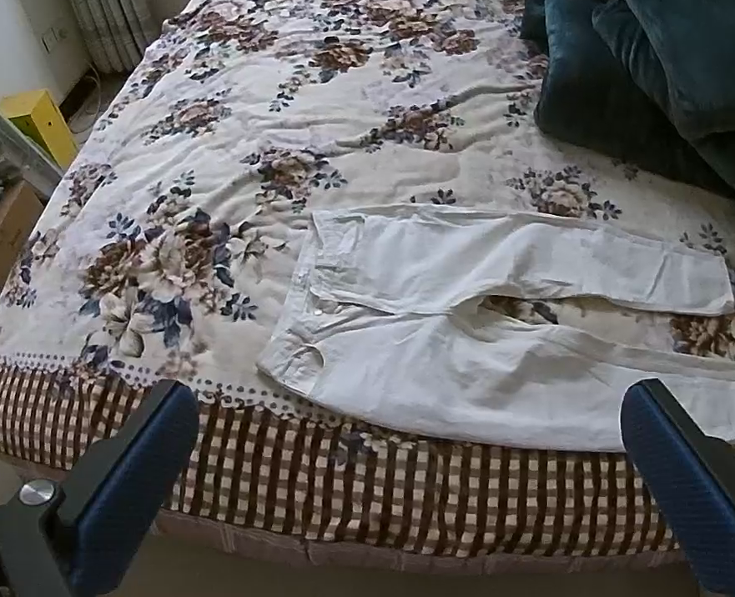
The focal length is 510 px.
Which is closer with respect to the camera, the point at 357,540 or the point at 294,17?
the point at 357,540

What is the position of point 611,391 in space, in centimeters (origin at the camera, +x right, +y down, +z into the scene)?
(40.1, 16.6, 77.6)

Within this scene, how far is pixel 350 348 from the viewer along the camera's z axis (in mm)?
854

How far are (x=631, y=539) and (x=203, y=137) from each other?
1234 millimetres

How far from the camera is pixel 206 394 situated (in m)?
0.820

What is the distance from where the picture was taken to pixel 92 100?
221.6 centimetres

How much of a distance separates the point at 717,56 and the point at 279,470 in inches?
44.76

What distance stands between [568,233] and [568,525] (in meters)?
0.565

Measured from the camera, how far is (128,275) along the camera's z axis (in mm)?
968

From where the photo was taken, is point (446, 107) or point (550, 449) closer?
point (550, 449)

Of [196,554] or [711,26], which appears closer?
[711,26]

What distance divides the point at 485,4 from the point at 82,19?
193.4cm

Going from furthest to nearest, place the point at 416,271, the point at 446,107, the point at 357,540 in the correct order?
the point at 446,107
the point at 416,271
the point at 357,540

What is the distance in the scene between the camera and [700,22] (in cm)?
82.5

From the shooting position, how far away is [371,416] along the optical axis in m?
0.777

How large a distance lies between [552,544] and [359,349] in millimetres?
444

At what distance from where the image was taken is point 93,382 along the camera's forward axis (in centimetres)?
83.5

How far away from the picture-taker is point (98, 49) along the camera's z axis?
2117 mm

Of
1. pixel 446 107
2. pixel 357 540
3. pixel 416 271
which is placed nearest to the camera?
pixel 357 540

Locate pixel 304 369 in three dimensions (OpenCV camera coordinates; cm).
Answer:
(-10.4, 11.9, 84.1)

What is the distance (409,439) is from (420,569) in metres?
0.209

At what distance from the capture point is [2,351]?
2.975 ft

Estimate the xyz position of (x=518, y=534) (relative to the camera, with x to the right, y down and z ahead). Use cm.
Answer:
(21.2, 35.3, 67.2)
